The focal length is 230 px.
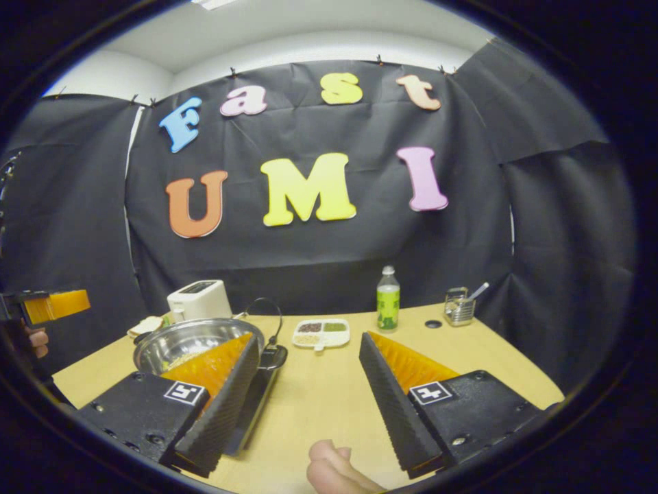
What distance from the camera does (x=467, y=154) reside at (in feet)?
2.475

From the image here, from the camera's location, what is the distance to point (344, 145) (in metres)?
0.802

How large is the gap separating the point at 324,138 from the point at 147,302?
1121 millimetres

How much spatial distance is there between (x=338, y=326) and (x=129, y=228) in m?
0.948

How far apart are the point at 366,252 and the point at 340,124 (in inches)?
23.95

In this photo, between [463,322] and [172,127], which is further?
[172,127]

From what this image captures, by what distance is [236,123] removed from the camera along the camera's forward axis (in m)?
0.753

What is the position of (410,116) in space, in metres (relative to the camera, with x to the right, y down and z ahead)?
(0.377, -0.651, 0.764)

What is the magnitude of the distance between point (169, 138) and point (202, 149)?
19.5cm

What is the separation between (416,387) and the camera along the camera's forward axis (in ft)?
0.226

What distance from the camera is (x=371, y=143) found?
789 millimetres

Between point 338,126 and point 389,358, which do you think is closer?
point 389,358

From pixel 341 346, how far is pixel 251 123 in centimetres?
99.6

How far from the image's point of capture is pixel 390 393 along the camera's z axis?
0.076 meters

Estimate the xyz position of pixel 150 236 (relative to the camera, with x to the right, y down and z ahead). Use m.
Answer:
(-0.737, -0.057, 0.694)

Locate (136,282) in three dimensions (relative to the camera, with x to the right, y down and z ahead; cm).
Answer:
(-81.1, 16.7, 65.7)

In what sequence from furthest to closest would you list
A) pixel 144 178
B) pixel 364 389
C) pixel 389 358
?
pixel 144 178 → pixel 364 389 → pixel 389 358

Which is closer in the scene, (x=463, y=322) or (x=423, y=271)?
(x=463, y=322)

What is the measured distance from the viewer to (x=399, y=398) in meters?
0.066

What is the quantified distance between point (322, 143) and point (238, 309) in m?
0.843

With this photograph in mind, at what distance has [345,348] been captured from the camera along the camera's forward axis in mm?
492

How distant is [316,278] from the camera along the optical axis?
805 millimetres

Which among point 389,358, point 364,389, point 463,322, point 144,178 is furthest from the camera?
point 144,178
